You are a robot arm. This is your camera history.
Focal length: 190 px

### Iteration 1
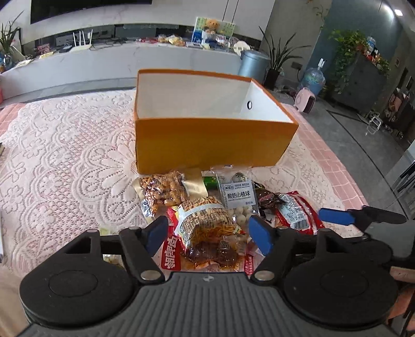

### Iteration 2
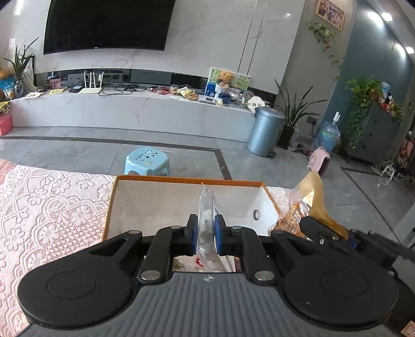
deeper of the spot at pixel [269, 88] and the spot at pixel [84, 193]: spot at pixel [269, 88]
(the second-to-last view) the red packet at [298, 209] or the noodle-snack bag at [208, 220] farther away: red packet
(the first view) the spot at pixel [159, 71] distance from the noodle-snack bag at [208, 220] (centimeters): 34
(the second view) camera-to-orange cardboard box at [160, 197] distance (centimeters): 37
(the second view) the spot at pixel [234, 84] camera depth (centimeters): 169
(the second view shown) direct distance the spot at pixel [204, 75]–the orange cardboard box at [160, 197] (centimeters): 157
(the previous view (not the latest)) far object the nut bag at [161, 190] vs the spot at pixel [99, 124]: spot at pixel [99, 124]
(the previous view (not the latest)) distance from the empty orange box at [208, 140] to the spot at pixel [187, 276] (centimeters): 26
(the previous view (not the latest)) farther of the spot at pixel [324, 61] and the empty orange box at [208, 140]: spot at pixel [324, 61]
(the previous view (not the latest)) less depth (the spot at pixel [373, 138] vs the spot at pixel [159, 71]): spot at pixel [159, 71]
